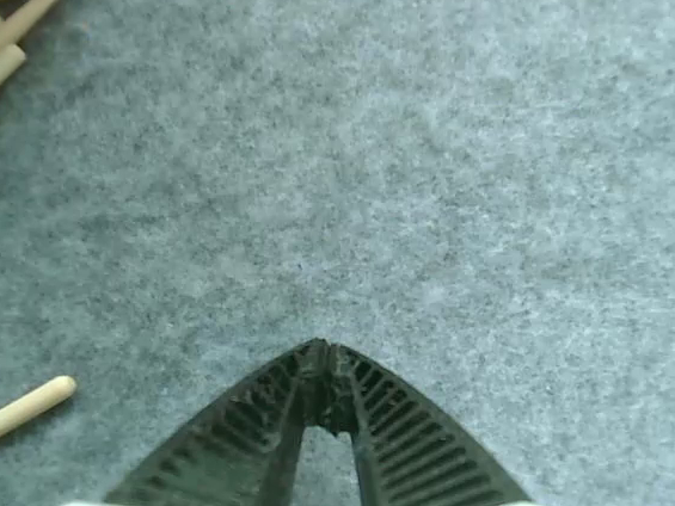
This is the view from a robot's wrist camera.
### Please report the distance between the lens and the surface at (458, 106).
I'd estimate 14.7 cm.

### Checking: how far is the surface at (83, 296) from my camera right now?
The surface at (83, 296) sits about 14.4 cm away.

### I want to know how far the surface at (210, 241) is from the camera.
I'd say 14.4 cm.

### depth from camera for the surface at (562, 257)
Close to 13.9 cm.

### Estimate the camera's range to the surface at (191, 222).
Roughly 14.6 cm from the viewpoint.

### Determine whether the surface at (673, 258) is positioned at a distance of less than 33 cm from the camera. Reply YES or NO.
YES

